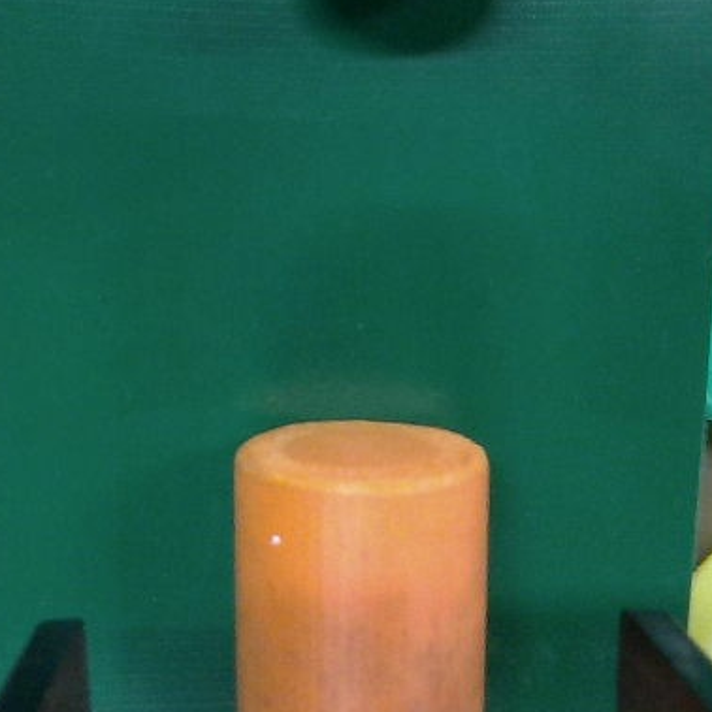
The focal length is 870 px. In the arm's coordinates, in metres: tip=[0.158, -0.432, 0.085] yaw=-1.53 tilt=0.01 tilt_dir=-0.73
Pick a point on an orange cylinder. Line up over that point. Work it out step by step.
Orange cylinder: at (364, 584)
Spot straight below the gripper: (348, 641)
Offset right in the image ≈ 0.001 m
Offset up in the image ≈ 0.018 m
Image right, in the arm's axes = (cos(yaw), sin(yaw)) = (cos(-1.53), sin(-1.53)) = (0.041, -0.999)
Image up, in the arm's axes = (-sin(yaw), cos(yaw)) = (0.999, 0.041)
Move = offset right × image right + offset up × image up = 0.001 × (0.041, -0.999) + 0.018 × (0.999, 0.041) = (0.018, 0.000) m
Target = tip + move = (0.158, -0.432) + (0.018, 0.000) = (0.176, -0.432) m
Length of the move = √(0.018² + 0.000²) = 0.018 m
Lined up already (within 0.02 m)? 0.018 < 0.02, so yes
